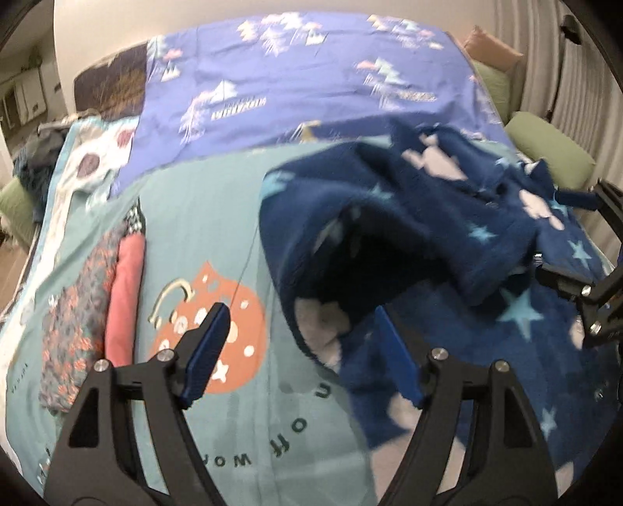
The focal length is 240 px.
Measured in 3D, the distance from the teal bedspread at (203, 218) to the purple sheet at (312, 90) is 54 centimetres.
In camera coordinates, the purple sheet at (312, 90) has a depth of 59 centimetres.
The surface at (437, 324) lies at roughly 13 centimetres from the camera.
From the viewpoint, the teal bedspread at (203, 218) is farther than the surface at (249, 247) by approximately 6 centimetres.
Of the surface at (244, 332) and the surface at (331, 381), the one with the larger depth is the surface at (244, 332).
